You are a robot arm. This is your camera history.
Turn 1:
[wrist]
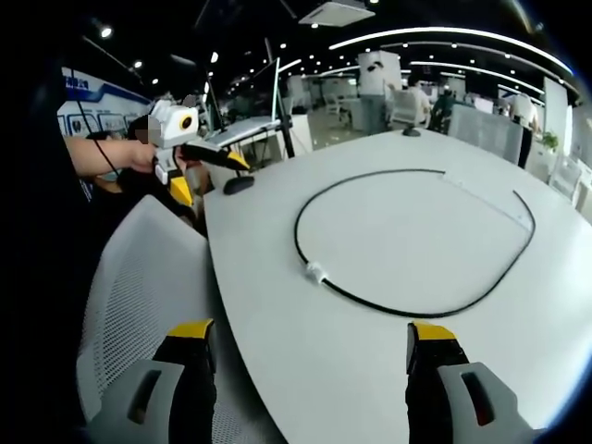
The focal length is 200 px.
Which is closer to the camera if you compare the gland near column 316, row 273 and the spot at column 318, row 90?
gland near column 316, row 273
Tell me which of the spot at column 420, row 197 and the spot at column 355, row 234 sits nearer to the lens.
spot at column 355, row 234
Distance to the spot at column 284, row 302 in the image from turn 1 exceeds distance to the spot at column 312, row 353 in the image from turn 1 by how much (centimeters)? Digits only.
6.0
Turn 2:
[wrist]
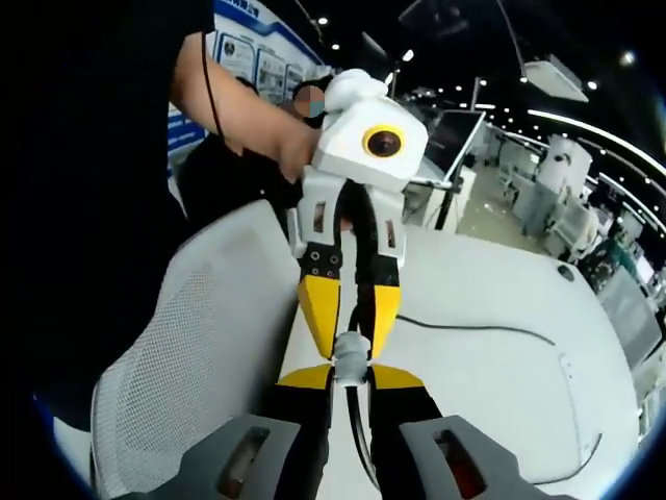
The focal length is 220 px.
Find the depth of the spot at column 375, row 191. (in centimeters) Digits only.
16.2
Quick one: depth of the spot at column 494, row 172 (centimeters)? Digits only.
397.6
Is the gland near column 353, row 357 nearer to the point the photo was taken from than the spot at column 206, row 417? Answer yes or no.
Yes.
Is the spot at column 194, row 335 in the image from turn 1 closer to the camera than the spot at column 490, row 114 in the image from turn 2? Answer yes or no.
Yes.
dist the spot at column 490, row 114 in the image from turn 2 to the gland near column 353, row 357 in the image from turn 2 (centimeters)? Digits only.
599.2
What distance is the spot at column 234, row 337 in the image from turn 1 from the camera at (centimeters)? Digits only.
21.1
